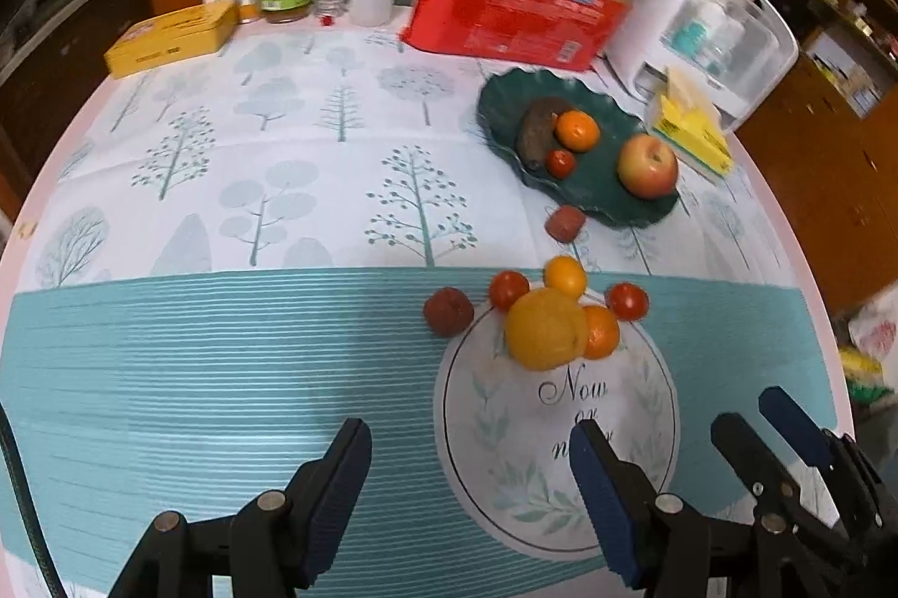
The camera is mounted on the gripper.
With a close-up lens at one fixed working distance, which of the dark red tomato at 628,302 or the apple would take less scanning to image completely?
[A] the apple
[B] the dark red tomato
B
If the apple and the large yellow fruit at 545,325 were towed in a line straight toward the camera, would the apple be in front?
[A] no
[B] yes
A
